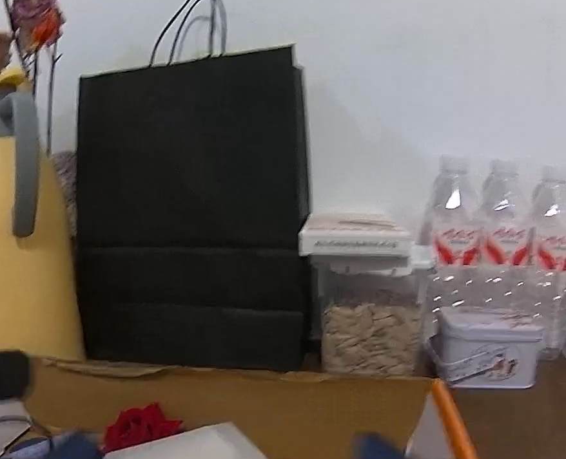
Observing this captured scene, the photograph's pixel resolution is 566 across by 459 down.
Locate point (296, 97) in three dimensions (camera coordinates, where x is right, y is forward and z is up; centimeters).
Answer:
(1.4, 44.3, 12.6)

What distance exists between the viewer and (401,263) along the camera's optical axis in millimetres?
419

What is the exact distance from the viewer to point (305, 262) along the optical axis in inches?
18.41

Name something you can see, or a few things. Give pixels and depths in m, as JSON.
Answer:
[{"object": "open cardboard box", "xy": [227, 400], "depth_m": 0.301}, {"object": "white box", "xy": [188, 455], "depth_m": 0.239}]

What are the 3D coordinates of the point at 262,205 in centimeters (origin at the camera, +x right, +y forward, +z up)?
(-1.9, 46.5, 2.4)

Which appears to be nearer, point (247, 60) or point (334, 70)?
point (247, 60)

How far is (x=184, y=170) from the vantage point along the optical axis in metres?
0.482

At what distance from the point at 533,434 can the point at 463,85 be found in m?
0.390

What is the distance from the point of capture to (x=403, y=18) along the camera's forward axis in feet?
1.745

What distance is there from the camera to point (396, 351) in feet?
1.453

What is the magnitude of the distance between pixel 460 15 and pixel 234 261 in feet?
1.331

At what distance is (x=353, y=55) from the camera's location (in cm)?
54.6

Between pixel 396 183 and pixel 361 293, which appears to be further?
pixel 396 183

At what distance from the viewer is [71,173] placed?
0.511 metres

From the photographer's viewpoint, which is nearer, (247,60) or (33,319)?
(33,319)

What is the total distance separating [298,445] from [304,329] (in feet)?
0.589

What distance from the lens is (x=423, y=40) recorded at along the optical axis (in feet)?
1.742

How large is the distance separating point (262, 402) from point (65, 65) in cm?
54.2
